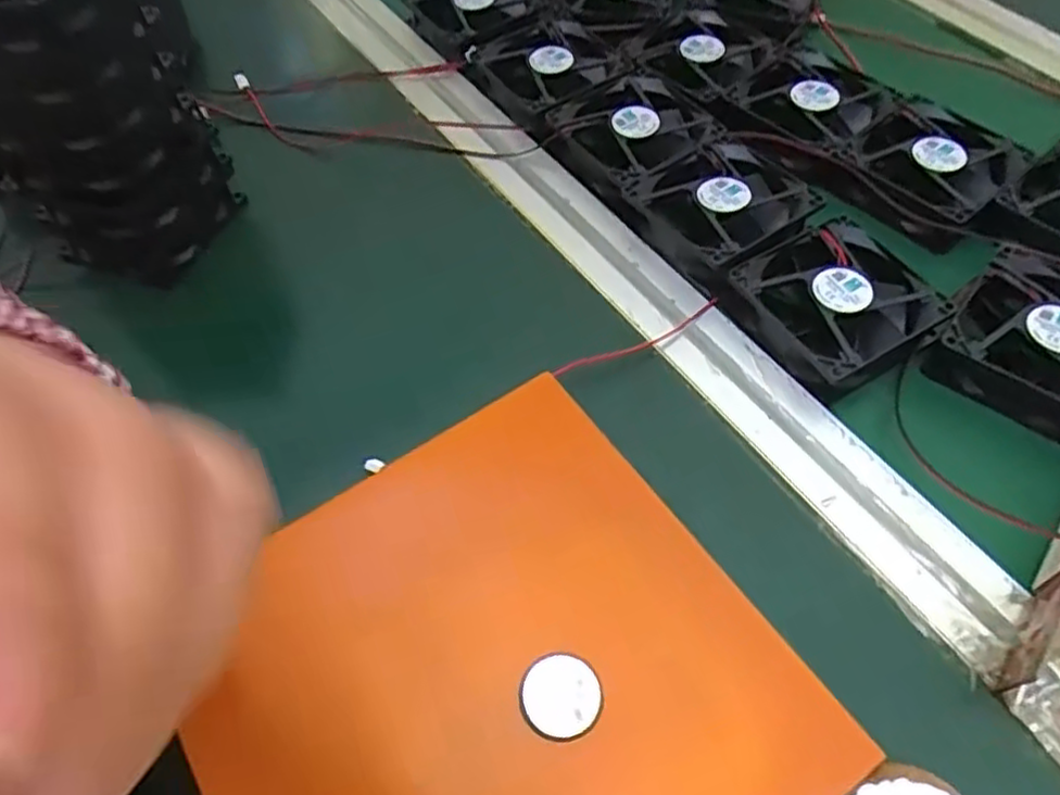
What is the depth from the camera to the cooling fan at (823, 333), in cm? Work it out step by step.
Edge pixels: (772, 248), (892, 367)
Real size across the line of sight ≈ 8.6 cm
Apparent size = √((892 - 772)² + (367 - 248)²) = 169 px
Focal length ≈ 740 px
Distance from the camera = focal length · real size / apparent size = 740 · 8.6 / 169 = 37.7 cm
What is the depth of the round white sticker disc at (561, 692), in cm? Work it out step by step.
Edge pixels: (561, 652), (561, 742)
Real size across the line of sight ≈ 3.3 cm
Apparent size = 742 - 652 = 90 px
Distance from the camera = focal length · real size / apparent size = 740 · 3.3 / 90 = 27.1 cm
